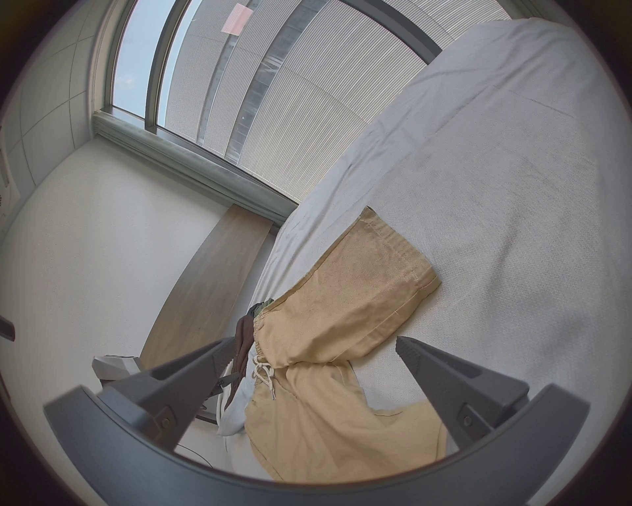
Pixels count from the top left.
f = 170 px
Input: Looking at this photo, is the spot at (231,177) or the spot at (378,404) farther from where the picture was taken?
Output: the spot at (231,177)
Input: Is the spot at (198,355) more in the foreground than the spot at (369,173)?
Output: yes
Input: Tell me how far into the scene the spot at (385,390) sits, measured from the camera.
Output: roughly 140 mm
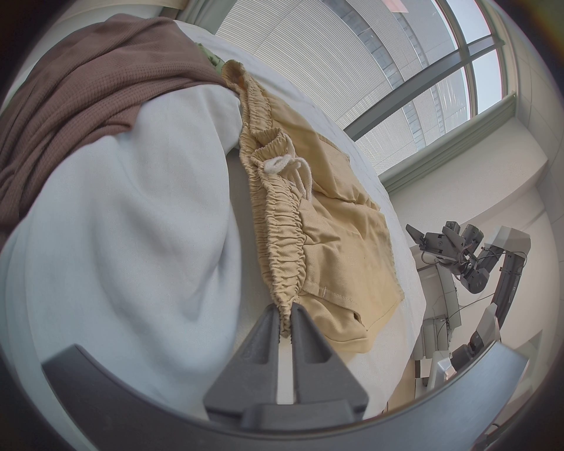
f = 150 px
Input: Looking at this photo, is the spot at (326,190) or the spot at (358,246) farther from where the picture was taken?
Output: the spot at (358,246)
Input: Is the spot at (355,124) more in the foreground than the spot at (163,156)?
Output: no
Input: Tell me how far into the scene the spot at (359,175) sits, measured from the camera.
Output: roughly 543 mm
